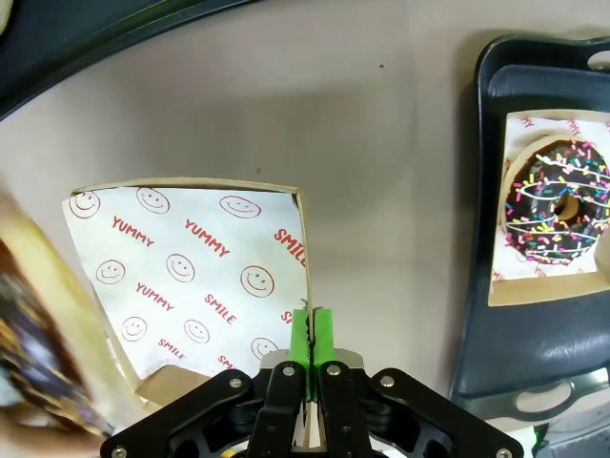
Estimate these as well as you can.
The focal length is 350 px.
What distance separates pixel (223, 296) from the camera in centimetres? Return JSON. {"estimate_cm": 16.6}
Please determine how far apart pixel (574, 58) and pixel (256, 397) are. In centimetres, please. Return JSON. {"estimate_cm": 26.8}
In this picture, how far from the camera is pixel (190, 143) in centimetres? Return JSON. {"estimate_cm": 23.8}
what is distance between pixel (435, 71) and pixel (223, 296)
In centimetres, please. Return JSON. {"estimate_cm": 18.8}
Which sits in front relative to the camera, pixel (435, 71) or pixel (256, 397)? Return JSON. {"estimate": "pixel (256, 397)"}
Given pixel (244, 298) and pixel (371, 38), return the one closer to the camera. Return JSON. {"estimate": "pixel (244, 298)"}
